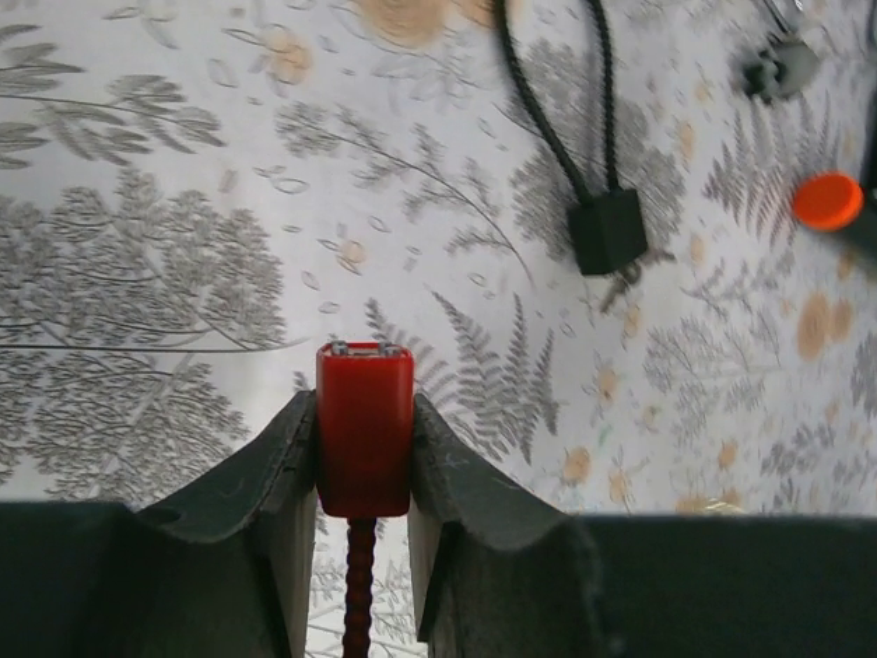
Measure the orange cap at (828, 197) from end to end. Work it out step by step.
Actual size: about 3.4 cm
Endpoints: (828, 172), (828, 230)
Apparent size = 230 - 172 = 58 px
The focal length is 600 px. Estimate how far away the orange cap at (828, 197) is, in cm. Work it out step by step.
Depth = focal length * actual size / apparent size = 600 * 3.4 / 58 = 35.2 cm
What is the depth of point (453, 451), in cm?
10.2
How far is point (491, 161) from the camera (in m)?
0.240
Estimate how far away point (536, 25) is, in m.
0.243
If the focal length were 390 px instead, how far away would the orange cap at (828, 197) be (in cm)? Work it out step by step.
Depth = focal length * actual size / apparent size = 390 * 3.4 / 58 = 22.9 cm
